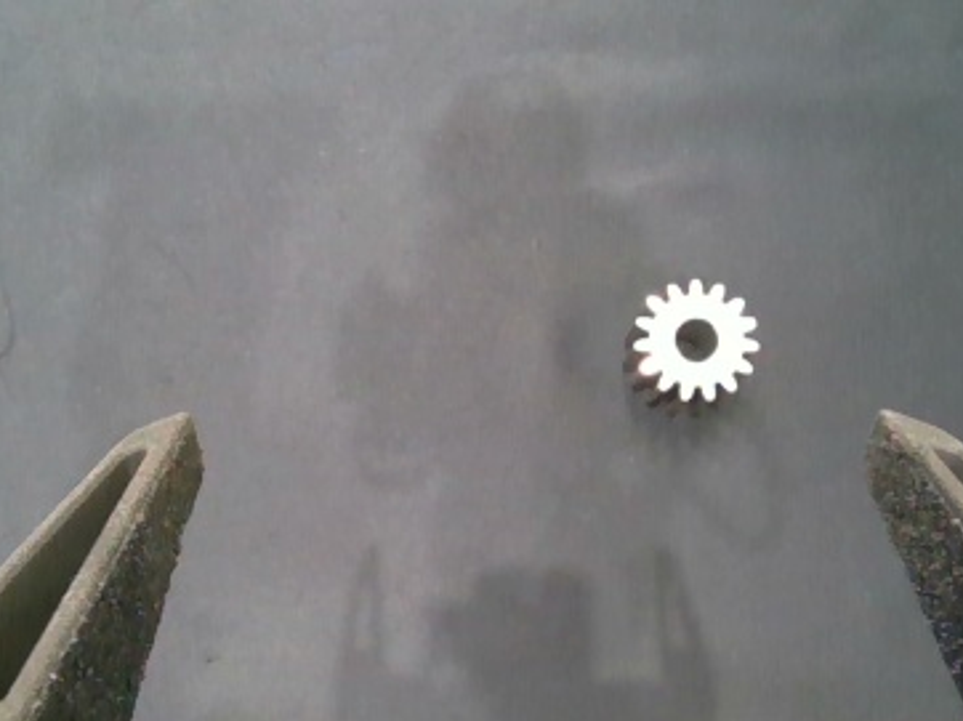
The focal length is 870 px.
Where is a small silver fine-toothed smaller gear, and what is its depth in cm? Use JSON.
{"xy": [692, 344], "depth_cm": 30.2}
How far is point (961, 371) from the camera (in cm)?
31.0
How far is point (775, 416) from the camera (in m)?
0.311
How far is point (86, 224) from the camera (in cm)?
32.5
